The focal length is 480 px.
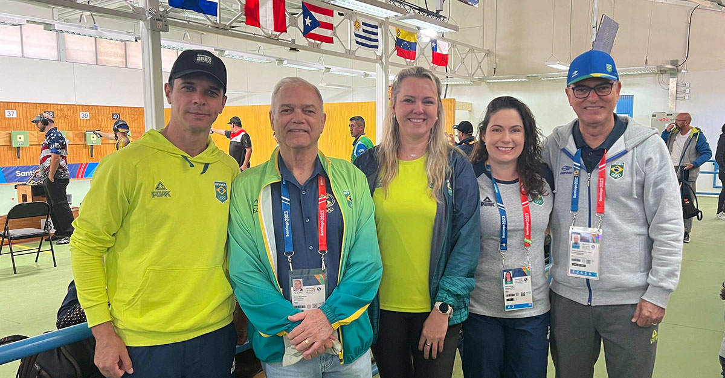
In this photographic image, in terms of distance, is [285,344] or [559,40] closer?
[285,344]

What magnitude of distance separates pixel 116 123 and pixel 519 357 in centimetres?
796

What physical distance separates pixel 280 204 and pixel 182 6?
4.48 m

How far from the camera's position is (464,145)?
6.11 meters

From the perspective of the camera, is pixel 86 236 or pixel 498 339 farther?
pixel 498 339

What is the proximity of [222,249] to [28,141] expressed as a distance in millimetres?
12002

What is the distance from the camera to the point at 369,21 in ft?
26.5

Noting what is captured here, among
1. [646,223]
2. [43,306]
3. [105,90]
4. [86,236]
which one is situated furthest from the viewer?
[105,90]

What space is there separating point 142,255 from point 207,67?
2.18 feet

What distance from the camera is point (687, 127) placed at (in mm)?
6781

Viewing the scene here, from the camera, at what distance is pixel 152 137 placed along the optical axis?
160cm

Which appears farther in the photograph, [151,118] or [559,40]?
[559,40]

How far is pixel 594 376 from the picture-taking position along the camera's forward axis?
9.96ft

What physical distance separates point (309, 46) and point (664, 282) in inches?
247

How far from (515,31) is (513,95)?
6.17 ft

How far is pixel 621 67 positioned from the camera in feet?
41.8

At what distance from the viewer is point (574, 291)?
6.21ft

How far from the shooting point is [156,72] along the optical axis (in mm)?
5039

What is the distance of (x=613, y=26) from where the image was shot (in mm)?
3371

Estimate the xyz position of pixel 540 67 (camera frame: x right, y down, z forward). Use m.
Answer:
(5.25, -3.59, 14.08)

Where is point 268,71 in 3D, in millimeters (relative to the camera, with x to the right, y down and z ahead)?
(-3246, -4061, 16484)

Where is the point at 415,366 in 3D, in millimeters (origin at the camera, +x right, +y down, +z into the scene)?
(207, 690, 1849)

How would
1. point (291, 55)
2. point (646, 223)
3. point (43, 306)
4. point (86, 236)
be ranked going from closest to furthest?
point (86, 236)
point (646, 223)
point (43, 306)
point (291, 55)
